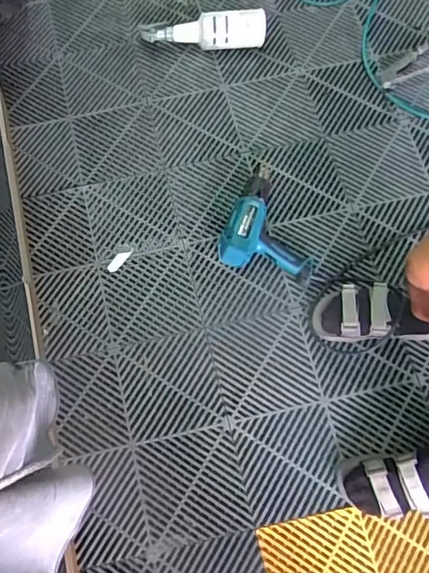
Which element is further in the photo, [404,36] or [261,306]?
[404,36]

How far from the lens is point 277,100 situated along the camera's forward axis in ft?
4.306

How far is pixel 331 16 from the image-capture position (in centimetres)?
140.7

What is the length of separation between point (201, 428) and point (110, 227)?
1.665 ft

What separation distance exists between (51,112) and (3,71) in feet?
0.602

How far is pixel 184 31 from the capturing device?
50.90 inches

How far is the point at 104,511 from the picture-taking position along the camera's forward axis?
3.191ft

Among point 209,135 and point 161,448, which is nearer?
point 161,448

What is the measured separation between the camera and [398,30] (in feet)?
4.726

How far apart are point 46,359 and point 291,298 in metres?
0.557

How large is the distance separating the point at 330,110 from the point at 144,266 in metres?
0.641

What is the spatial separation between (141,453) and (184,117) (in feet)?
2.739

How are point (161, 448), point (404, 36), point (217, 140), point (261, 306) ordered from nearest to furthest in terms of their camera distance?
point (161, 448) → point (261, 306) → point (217, 140) → point (404, 36)

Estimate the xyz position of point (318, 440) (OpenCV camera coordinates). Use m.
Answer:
(0.210, 0.318, 1.050)

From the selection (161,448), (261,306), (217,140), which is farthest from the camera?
(217,140)

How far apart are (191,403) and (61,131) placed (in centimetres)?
76.8

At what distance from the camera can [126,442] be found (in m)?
1.009

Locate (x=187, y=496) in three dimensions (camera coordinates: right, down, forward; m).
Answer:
(-0.057, 0.423, 0.997)

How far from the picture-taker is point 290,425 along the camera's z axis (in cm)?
105.0

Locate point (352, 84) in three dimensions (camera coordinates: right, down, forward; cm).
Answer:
(35.9, -53.2, 134.8)

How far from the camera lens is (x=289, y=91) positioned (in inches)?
52.17

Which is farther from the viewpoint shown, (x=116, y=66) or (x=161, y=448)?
(x=116, y=66)

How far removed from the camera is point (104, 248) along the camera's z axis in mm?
1147
